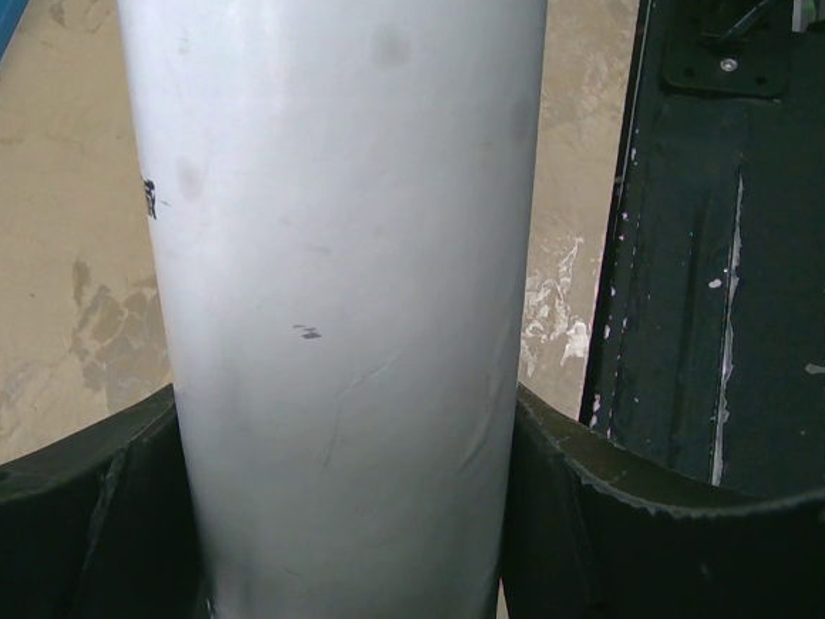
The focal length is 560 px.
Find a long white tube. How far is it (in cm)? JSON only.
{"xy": [336, 88], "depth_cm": 6.2}
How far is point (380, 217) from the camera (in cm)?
6.7
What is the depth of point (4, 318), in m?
0.371
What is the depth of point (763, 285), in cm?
29.9
